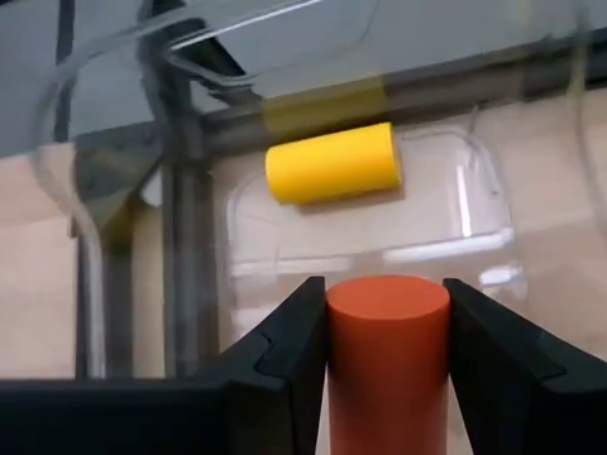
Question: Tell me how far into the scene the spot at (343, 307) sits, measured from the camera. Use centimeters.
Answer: 8.5 cm, roughly.

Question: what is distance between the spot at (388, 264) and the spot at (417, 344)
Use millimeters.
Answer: 117 mm

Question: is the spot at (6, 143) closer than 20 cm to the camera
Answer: No

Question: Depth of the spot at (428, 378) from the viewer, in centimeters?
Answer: 8.2 cm.

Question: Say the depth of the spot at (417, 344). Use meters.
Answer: Around 0.079 m.

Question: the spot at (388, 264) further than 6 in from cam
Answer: Yes

